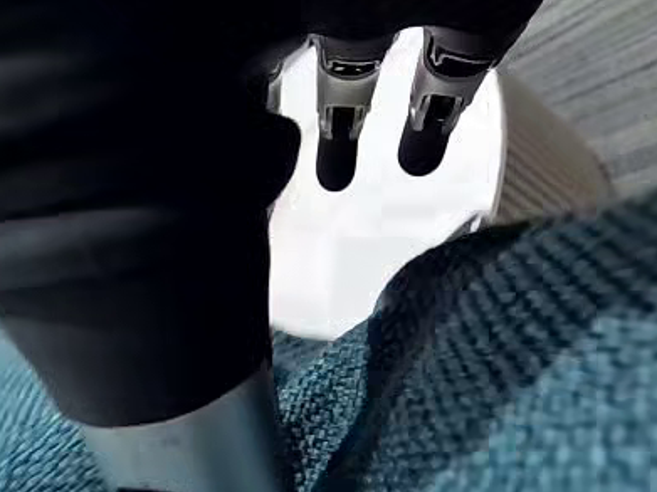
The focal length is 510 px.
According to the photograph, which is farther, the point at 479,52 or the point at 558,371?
the point at 479,52

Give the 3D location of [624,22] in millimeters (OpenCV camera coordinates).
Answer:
(404, -307, 785)

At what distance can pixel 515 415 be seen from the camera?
6.4cm

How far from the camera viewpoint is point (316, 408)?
0.098m

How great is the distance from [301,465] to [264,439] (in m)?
0.026

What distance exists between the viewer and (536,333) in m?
0.068

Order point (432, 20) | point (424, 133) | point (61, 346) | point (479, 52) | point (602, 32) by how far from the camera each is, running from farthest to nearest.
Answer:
point (602, 32)
point (424, 133)
point (479, 52)
point (432, 20)
point (61, 346)

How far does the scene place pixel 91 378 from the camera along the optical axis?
5.9 cm

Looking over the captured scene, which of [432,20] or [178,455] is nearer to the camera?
[178,455]

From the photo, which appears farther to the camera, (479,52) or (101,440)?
(479,52)

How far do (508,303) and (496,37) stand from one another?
0.173 ft

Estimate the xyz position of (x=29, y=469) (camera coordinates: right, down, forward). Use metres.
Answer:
(-0.051, 0.038, 0.078)

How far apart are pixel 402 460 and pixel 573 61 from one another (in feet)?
2.860

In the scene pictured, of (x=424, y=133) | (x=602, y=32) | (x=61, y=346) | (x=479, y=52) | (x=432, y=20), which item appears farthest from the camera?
(x=602, y=32)

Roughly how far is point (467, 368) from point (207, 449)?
3.7 centimetres

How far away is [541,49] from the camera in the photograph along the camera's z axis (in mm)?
866

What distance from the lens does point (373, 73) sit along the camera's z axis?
0.499ft

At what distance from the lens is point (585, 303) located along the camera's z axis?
6.6 cm

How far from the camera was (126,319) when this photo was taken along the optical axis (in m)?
0.056

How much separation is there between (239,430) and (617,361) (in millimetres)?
45

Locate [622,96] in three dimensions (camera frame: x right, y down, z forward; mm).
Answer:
(383, -195, 742)

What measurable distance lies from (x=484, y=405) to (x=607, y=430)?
0.014 metres

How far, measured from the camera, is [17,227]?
0.052 meters
